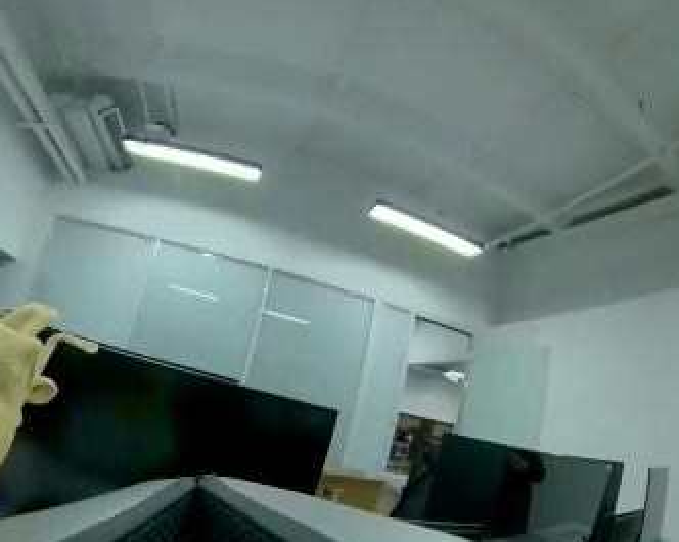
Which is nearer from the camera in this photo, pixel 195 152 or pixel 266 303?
pixel 195 152

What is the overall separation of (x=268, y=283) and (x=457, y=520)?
2.528m

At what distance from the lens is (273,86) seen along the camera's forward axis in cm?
245.0

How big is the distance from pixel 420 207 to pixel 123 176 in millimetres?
3394

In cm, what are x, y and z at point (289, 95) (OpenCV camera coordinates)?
(-32.1, -146.9, 249.0)

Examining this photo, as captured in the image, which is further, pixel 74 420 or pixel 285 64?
pixel 285 64

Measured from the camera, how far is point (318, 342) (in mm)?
3056

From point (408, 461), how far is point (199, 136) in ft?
13.724

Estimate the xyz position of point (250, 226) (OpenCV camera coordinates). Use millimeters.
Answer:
(-881, -481, 3121)

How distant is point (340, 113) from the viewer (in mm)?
2630

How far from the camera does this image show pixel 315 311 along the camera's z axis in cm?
314.4

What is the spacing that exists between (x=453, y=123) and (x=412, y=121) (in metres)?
0.351

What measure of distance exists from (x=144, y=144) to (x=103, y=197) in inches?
40.71

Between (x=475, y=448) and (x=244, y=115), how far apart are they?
10.279 feet

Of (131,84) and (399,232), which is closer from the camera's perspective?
(131,84)

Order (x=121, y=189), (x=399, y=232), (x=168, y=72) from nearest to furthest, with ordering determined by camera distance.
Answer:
1. (x=168, y=72)
2. (x=121, y=189)
3. (x=399, y=232)

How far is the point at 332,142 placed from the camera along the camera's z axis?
3170mm

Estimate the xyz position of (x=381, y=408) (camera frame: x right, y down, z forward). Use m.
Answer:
(0.496, 1.377, 3.149)

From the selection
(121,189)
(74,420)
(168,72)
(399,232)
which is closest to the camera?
(74,420)

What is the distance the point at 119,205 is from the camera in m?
2.600

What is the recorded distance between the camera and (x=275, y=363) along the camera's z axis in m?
2.808

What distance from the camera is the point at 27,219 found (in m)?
2.052

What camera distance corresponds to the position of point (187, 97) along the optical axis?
261.7cm
